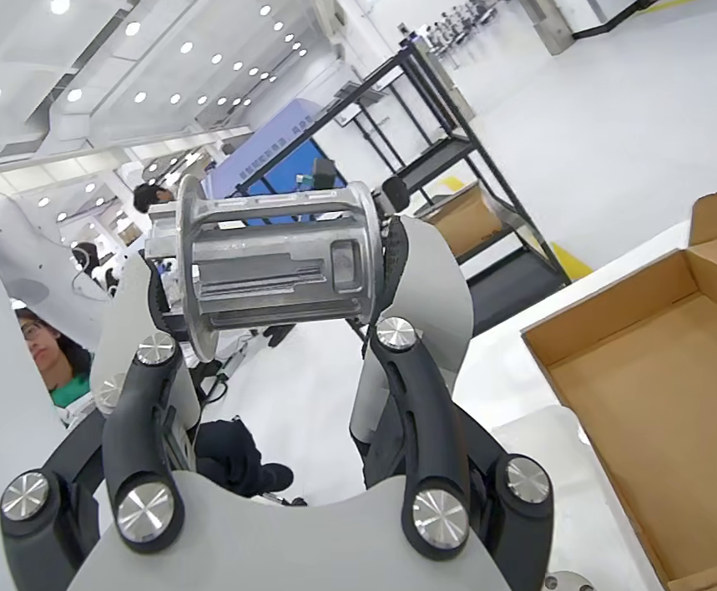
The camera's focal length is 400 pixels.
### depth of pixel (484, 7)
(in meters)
4.61

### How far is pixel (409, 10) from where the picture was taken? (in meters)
4.84

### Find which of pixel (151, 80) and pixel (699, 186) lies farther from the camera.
pixel (151, 80)

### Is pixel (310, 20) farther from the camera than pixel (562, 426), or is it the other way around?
pixel (310, 20)

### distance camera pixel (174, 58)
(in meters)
4.60

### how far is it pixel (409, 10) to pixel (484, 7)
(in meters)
0.93

